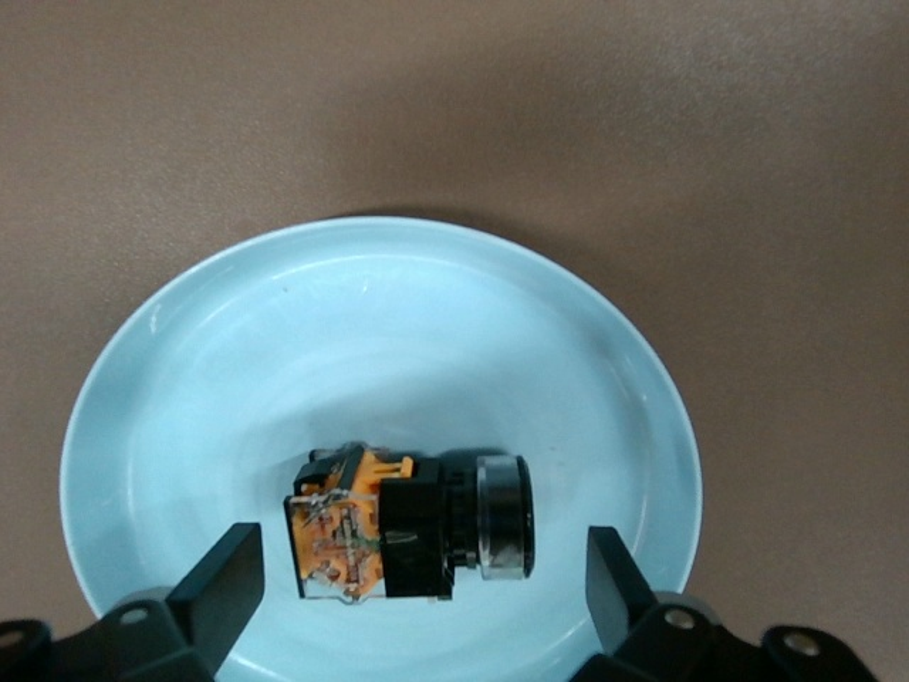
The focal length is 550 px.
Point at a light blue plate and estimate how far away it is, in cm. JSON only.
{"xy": [395, 333], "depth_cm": 15.7}
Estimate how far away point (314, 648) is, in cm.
19.3
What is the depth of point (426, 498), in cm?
14.8
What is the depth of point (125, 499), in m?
0.17
